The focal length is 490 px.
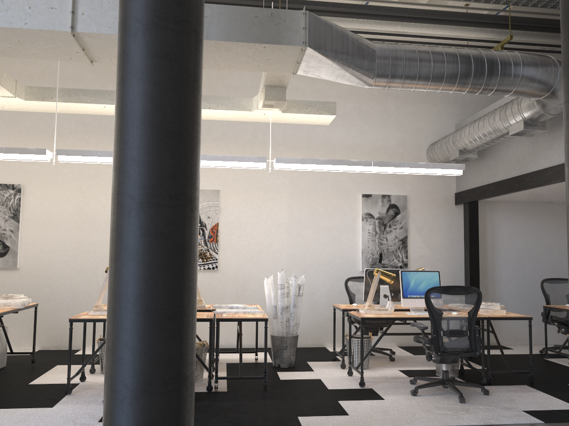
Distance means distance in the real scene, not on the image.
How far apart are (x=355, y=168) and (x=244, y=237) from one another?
7.21ft

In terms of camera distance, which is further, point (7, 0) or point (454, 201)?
point (454, 201)

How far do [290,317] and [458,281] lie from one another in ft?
10.4

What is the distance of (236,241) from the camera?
7.35 meters

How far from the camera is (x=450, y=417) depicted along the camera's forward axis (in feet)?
13.6

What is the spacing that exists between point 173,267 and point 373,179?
533 centimetres

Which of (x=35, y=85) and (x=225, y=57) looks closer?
(x=225, y=57)

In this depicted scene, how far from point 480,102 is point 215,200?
15.0ft

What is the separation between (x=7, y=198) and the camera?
6.95 metres

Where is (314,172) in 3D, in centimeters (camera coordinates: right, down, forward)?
(47, -74, 757)

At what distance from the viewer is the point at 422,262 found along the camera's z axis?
768 cm

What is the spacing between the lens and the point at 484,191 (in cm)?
694

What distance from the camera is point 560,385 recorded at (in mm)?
5266

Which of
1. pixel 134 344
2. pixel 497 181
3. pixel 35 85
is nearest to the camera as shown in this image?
pixel 134 344

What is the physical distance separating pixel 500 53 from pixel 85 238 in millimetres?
5768

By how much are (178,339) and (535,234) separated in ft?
22.7

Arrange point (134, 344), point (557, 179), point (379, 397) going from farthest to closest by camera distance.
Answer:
point (557, 179)
point (379, 397)
point (134, 344)

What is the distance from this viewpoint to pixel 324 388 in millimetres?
5058

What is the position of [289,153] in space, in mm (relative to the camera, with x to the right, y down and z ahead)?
(72, -1031, 7543)

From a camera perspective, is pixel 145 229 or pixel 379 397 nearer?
pixel 145 229

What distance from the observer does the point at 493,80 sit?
4241mm

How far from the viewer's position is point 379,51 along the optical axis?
13.4 feet

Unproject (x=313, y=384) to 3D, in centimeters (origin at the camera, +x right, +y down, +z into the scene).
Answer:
(31, 173, 521)
